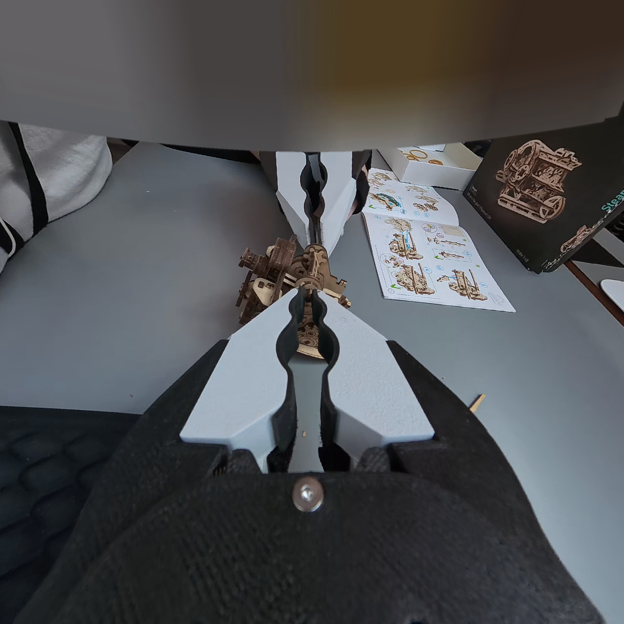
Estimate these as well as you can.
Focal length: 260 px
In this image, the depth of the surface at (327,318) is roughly 108 mm.
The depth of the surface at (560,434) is 189 mm.
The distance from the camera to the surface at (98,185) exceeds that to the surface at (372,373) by 183 mm.
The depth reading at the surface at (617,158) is 242 mm.
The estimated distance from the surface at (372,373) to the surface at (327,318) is 33 mm.
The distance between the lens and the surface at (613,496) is 167 mm.
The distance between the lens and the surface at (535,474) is 168 mm.
